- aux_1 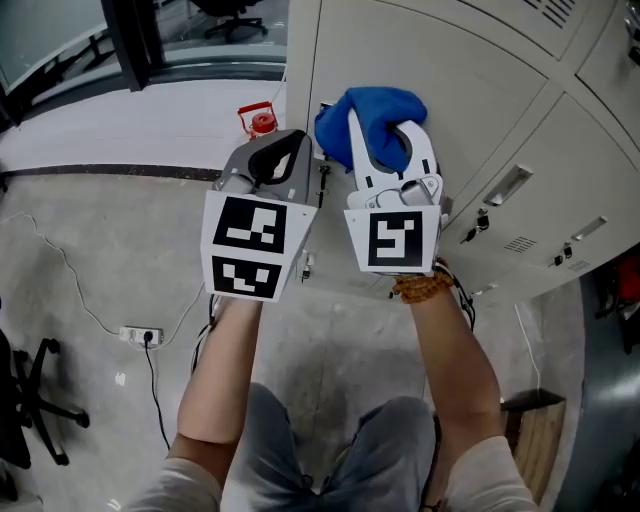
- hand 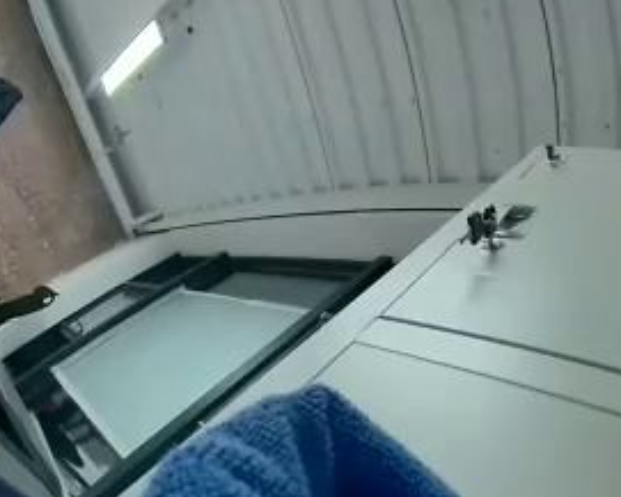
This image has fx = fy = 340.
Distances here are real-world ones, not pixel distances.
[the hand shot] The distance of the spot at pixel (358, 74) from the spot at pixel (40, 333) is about 366 centimeters.
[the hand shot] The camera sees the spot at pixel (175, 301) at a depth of 299 centimeters.
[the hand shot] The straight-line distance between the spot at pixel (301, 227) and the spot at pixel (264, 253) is 56 centimeters.
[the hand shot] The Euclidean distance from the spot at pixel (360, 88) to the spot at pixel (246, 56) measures 100 centimeters.
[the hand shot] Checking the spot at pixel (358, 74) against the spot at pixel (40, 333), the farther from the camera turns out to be the spot at pixel (40, 333).
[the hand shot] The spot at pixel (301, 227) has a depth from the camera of 279 centimeters.
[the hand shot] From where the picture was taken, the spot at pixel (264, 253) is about 318 centimeters away.
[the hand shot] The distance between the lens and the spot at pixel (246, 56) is 272 centimeters.
